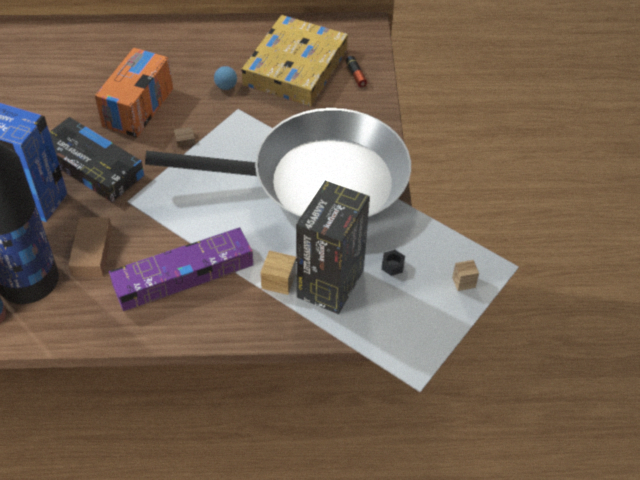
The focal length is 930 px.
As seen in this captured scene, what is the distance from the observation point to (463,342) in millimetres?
2253

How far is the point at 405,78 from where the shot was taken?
2843mm

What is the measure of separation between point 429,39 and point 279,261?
71.43 inches

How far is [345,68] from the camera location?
5.397 feet

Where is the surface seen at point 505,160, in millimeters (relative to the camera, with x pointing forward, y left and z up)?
(2634, -524, 224)

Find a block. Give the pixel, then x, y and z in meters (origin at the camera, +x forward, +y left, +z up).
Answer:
[184, 136], at (1.514, 0.220, 0.168)

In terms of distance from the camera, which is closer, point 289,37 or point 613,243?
point 289,37

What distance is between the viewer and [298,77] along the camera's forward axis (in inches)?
61.88

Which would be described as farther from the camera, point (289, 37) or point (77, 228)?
point (289, 37)

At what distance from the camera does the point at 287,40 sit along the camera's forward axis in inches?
64.23

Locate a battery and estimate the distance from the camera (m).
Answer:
(356,71), 1.614 m

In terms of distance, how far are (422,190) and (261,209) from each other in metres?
1.187

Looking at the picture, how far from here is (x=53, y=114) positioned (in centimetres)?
156.2

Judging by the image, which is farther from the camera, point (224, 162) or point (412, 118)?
point (412, 118)

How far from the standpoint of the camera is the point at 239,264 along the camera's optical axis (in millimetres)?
1349

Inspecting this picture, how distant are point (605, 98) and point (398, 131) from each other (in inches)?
57.78

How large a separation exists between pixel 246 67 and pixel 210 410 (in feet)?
2.891

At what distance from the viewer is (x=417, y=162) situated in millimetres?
2624

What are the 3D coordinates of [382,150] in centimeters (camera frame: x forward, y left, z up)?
(149.8, -10.0, 14.4)
